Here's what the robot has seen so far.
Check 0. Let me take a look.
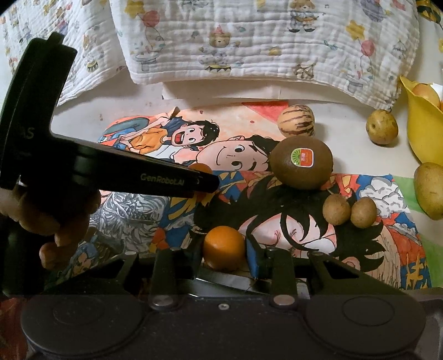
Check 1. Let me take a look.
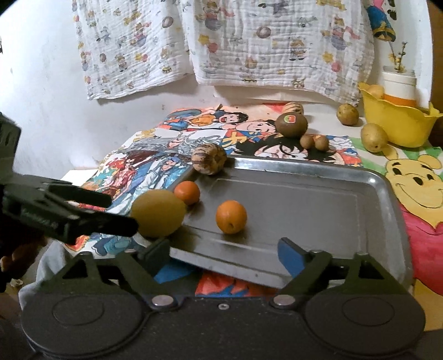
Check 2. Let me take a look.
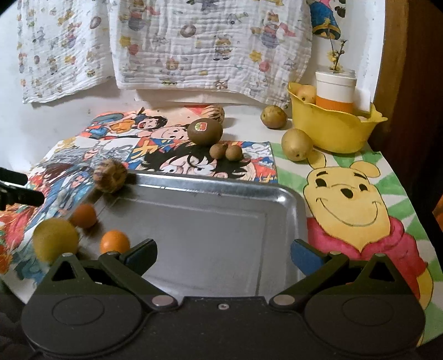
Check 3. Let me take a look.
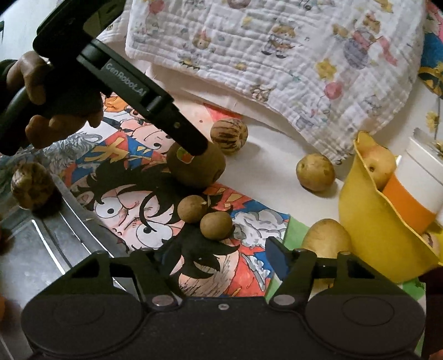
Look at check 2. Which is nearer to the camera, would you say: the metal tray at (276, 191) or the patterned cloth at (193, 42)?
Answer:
The metal tray is closest.
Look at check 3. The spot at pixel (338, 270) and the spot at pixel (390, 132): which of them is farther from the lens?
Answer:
The spot at pixel (390, 132) is further.
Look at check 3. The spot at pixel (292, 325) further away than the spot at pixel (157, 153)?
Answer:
No.
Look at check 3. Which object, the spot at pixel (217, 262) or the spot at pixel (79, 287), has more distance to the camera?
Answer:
Looks like the spot at pixel (217, 262).
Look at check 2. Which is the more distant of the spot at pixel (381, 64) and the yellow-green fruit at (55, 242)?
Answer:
Probably the spot at pixel (381, 64).
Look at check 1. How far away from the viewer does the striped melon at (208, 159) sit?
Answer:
That's 29.9 cm.
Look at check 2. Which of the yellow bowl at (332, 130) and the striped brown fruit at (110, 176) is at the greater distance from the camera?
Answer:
That's the yellow bowl.
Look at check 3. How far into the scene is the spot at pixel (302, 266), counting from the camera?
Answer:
That's 7.9 cm.
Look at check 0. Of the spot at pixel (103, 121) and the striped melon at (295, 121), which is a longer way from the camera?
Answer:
The spot at pixel (103, 121) is the farther one.
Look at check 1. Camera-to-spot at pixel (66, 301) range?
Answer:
That's 4.2 cm.
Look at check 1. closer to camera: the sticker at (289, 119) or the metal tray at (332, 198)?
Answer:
It's the metal tray.
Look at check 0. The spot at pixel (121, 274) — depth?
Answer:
It's 6.8 cm away.
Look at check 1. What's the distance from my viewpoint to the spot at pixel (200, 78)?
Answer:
It's about 46.5 cm away.
